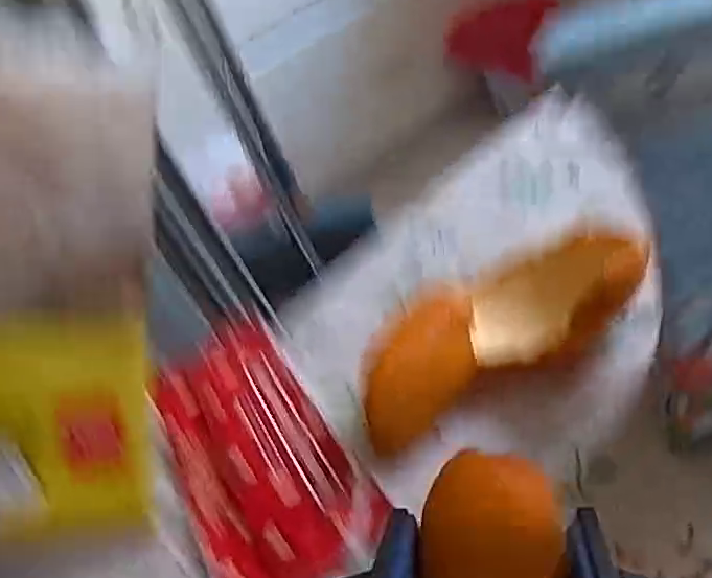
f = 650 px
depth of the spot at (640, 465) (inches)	7.0
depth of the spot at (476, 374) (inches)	9.2
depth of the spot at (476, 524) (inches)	4.1
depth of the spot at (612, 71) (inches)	5.1
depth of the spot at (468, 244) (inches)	12.4
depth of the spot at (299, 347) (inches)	12.2
